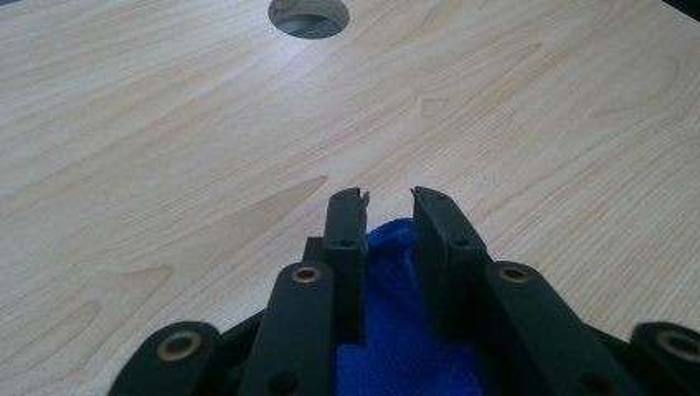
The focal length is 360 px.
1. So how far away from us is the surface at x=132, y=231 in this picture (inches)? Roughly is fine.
Around 5 inches.
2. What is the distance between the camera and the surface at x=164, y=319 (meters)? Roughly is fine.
Roughly 0.12 meters.
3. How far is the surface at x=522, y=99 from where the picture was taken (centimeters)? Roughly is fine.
Close to 20 centimeters.
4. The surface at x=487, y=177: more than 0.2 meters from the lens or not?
No
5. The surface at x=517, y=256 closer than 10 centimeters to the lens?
No
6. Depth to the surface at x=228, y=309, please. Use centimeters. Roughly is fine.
Depth: 13 centimeters.
